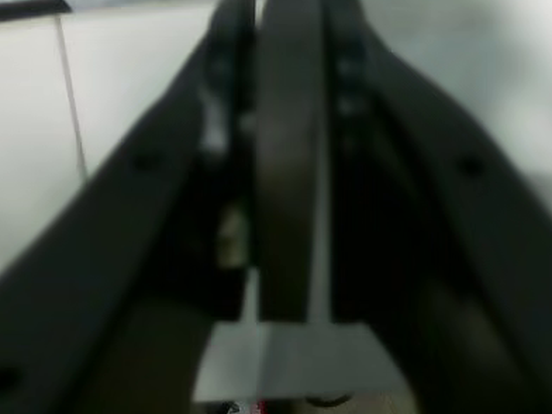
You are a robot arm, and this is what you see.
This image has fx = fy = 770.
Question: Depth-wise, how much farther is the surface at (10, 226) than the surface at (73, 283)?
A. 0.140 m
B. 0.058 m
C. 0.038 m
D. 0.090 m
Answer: D

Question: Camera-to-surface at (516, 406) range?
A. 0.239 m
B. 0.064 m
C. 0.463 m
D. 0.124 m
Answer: B

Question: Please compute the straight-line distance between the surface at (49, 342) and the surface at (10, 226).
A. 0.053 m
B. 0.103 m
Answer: B

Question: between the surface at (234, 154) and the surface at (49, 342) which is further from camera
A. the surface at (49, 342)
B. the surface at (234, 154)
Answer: B

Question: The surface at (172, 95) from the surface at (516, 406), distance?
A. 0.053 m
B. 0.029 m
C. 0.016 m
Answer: A

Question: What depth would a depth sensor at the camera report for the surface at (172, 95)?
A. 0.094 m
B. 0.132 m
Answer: A

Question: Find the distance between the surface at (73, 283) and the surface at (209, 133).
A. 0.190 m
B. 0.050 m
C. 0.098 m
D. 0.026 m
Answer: D

